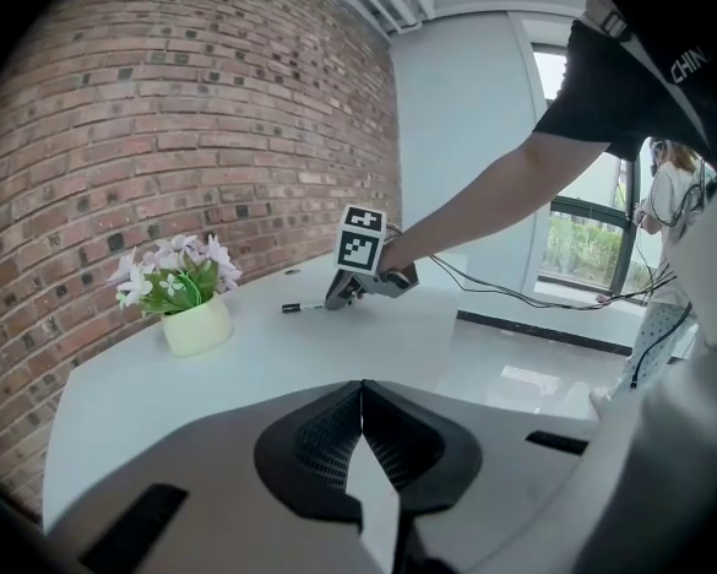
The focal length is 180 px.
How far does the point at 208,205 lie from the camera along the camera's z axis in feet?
1.439

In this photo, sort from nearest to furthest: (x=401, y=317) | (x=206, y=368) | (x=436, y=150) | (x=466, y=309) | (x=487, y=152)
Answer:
1. (x=206, y=368)
2. (x=401, y=317)
3. (x=487, y=152)
4. (x=436, y=150)
5. (x=466, y=309)

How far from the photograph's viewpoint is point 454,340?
51.85 inches

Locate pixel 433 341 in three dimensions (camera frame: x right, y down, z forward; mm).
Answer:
(116, 85, 271)

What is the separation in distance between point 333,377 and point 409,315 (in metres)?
0.189

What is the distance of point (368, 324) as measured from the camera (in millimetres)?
326

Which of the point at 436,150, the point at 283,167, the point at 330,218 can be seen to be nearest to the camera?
the point at 283,167

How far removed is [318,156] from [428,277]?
2.326 ft

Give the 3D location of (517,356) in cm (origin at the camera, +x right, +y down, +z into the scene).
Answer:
(115.3, 50.3, 105.1)

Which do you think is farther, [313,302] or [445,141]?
[445,141]

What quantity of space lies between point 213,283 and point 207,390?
18.0 centimetres

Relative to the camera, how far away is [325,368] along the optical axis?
9.26 inches

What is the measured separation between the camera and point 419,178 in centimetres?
136.0

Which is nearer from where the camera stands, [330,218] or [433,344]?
[433,344]

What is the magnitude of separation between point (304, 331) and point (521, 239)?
62.02 inches

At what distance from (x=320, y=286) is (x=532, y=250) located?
1.520m

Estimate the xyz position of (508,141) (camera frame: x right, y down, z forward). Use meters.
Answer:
(1.052, -1.032, 0.891)

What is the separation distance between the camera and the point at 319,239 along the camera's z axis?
2.753 feet

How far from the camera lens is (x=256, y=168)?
0.528 m

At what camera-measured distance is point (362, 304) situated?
0.396m

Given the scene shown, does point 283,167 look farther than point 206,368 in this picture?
Yes

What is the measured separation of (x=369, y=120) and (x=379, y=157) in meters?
0.251

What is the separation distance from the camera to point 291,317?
14.33 inches
